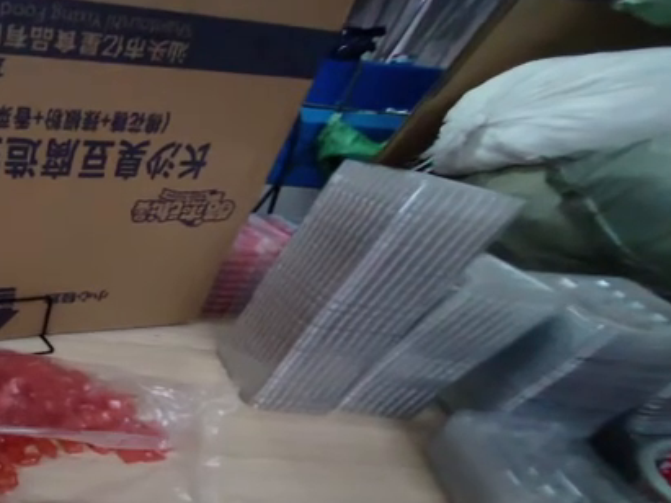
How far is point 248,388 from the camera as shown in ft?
2.302

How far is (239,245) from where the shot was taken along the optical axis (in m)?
0.838

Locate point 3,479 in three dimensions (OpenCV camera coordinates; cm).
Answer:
(-25.7, 27.1, 38.1)

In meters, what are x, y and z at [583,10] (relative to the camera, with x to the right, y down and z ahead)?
(0.454, -0.687, 1.799)

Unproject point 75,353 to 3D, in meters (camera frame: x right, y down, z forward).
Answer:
(-0.291, 0.166, 0.630)

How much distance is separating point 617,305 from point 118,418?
1.708 ft

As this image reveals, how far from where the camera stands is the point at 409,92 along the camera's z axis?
2108mm

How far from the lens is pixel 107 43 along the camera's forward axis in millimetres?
476

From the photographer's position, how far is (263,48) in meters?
0.602

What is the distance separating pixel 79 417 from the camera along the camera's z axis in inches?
19.06

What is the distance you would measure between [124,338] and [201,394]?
18.2 centimetres

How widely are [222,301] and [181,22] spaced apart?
0.505 metres

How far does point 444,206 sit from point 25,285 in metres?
0.420

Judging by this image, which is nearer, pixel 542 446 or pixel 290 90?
pixel 290 90

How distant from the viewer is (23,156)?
47.6 centimetres

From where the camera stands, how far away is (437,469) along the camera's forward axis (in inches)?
27.72

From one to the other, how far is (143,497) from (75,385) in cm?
16.6

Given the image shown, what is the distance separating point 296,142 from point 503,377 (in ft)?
4.018

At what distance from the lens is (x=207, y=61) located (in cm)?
56.8
